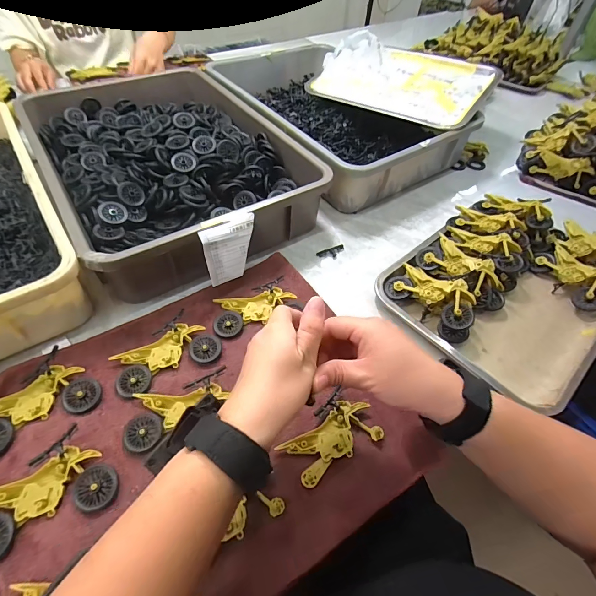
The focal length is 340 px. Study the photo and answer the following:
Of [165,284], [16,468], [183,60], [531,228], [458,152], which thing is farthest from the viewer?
[183,60]

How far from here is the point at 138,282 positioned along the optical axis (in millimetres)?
433

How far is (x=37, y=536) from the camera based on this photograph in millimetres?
296

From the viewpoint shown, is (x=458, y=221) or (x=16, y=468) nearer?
(x=16, y=468)

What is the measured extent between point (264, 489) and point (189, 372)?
6.02 inches

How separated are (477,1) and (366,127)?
1.564m

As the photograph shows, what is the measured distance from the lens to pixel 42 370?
37.6 cm

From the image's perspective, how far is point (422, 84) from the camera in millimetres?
729

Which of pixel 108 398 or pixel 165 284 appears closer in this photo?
pixel 108 398

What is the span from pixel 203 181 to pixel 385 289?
1.037 feet

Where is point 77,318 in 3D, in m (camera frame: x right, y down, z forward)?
(-0.276, 0.026, 0.429)

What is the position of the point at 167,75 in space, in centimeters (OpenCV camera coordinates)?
(-28.1, -47.7, 73.5)

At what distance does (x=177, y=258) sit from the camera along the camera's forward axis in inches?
17.21

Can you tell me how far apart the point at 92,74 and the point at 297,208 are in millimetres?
814

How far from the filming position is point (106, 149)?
582mm

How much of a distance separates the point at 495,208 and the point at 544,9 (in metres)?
1.345

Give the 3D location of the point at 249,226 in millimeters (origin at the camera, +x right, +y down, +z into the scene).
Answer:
(-63, -93, 447)

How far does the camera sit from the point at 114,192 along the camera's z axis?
0.506 m

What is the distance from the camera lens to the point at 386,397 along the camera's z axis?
266 mm

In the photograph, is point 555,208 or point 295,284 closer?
point 295,284

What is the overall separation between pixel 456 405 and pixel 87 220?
0.513 meters

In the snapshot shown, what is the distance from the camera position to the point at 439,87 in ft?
2.332

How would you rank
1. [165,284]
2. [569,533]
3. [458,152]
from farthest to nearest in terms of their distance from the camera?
[458,152] > [165,284] > [569,533]
